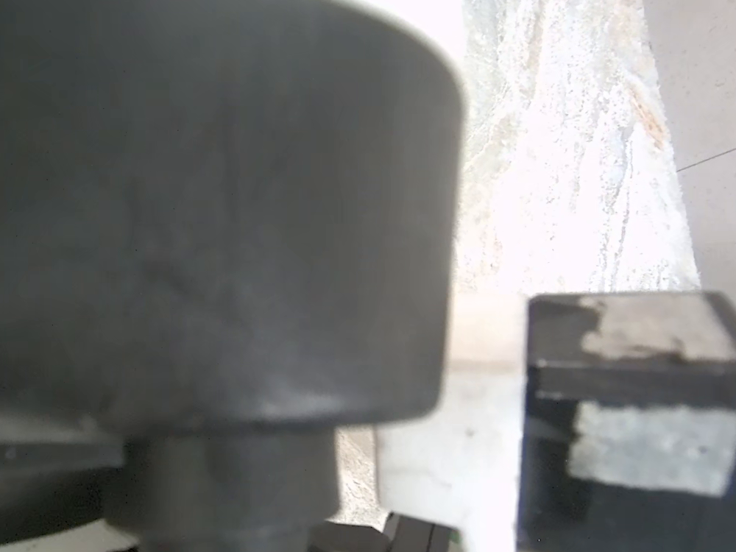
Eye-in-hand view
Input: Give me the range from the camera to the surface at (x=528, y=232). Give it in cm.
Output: about 41 centimetres
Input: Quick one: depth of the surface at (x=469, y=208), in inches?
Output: about 15 inches
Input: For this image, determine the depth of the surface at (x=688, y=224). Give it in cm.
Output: about 54 centimetres
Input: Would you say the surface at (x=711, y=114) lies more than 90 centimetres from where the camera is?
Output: no
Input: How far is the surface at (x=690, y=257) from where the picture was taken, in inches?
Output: about 21 inches
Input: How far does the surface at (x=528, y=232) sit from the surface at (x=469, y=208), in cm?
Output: about 5 centimetres
